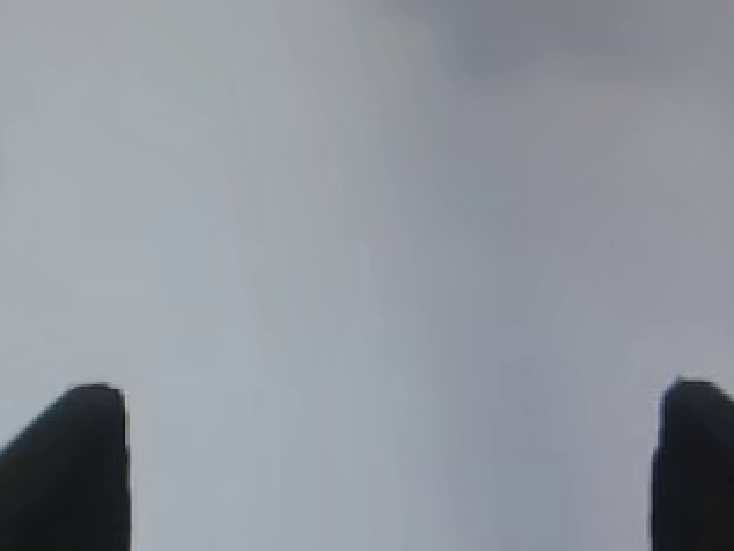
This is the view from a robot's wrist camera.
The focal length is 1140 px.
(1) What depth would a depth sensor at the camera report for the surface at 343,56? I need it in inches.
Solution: approx. 13.9 in
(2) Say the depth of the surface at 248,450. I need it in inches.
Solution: approx. 13.6 in
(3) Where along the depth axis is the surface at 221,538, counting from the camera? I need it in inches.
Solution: approx. 13.6 in
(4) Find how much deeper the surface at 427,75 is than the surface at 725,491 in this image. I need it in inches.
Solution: approx. 10.0 in
